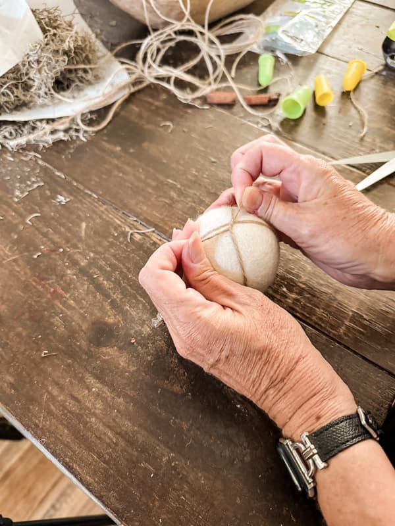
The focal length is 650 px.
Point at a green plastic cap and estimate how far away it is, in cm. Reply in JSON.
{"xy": [296, 102], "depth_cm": 64.7}
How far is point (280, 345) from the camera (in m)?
0.454
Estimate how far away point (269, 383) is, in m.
0.454
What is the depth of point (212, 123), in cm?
66.1
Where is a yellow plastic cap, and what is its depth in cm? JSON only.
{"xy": [322, 91], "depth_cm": 65.6}
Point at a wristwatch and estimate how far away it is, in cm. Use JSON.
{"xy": [324, 446], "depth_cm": 43.0}
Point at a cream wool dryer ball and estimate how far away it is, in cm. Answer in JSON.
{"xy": [240, 246], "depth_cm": 47.8}
